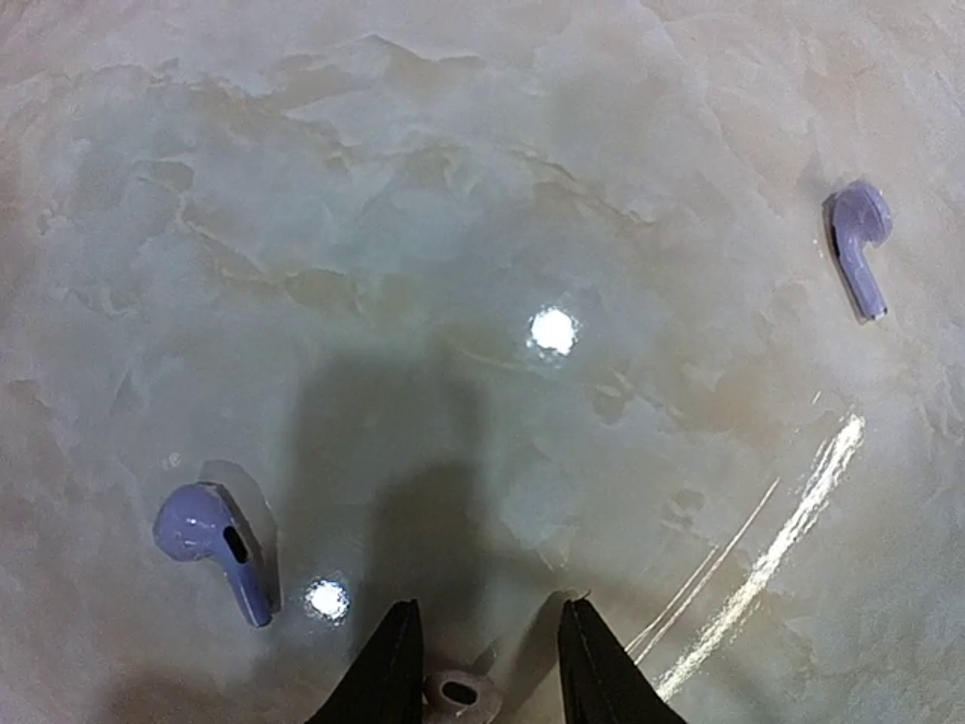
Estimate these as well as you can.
The planar move that aligns the end effector with the small lavender earbud at (860, 207) is 84mm to the right and 80mm up.
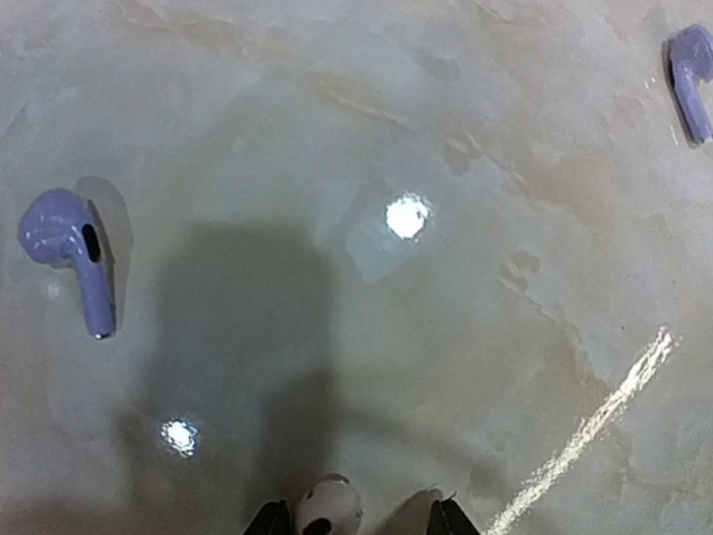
The planar move that aligns the end effector with the small lavender earbud at (57, 232) is 60mm to the left and 63mm up.
